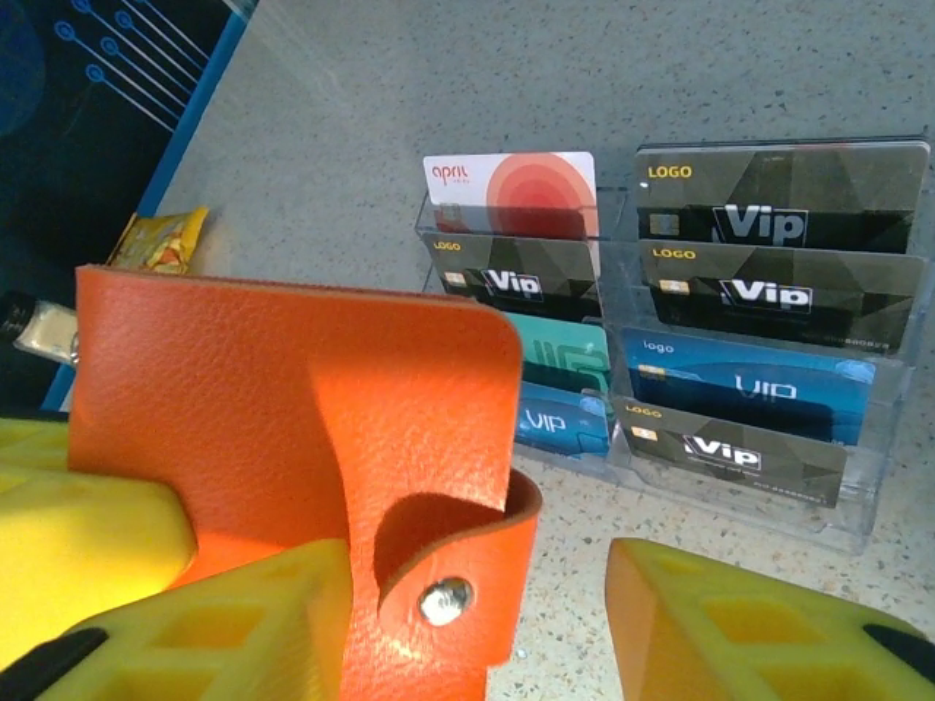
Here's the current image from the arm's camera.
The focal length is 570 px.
Query: If you read the photo like a line of Hebrew text, does the blue card at (807, 395) come after or before the middle?
Result: Before.
Query: In a 180-degree rotated copy of this photo, is the gripper to the left of the black card at (799, 468)?
Result: No.
